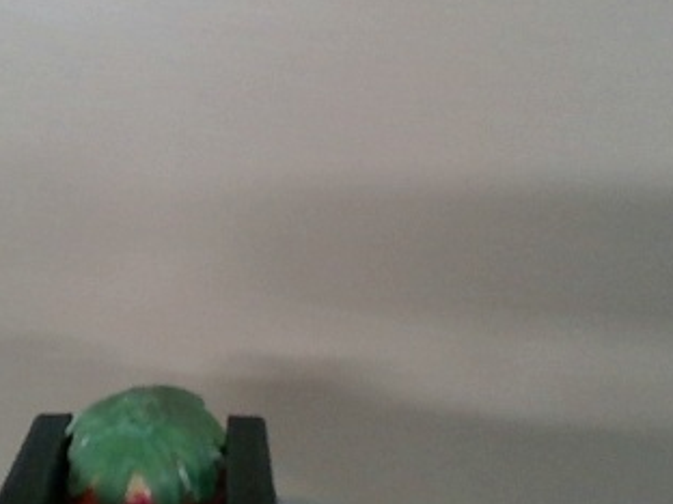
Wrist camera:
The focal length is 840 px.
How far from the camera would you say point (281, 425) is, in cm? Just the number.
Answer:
21.1
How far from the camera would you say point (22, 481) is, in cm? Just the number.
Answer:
13.2
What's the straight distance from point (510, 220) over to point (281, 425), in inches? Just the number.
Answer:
2.9
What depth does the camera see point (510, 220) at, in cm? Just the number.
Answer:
19.8
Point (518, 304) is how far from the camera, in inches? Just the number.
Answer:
8.0
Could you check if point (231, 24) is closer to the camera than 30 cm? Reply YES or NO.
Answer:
YES
